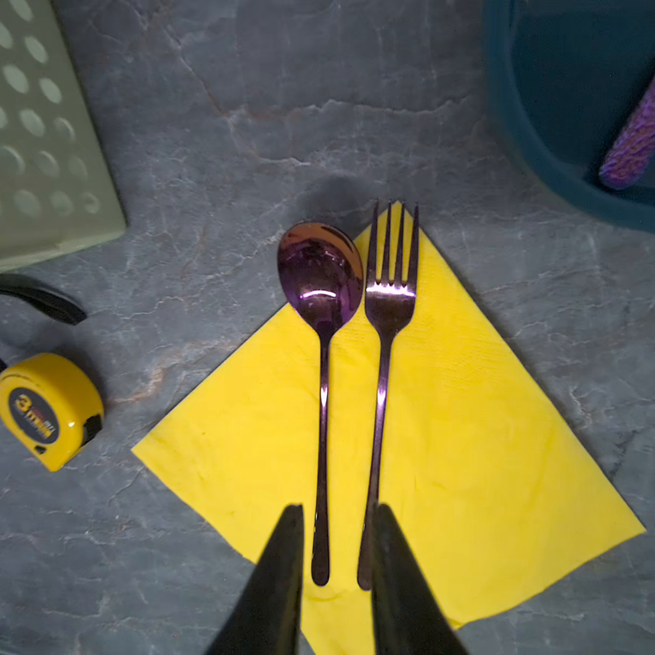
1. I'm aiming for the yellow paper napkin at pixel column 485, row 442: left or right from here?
right
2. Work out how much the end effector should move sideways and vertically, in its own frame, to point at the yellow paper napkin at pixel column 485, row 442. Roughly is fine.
right 8 cm, down 5 cm
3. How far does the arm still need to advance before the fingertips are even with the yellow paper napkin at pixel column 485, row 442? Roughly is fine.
8 cm
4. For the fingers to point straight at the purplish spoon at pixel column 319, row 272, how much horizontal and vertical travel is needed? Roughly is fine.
left 0 cm, up 3 cm
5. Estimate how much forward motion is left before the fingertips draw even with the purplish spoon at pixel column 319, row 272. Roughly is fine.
9 cm
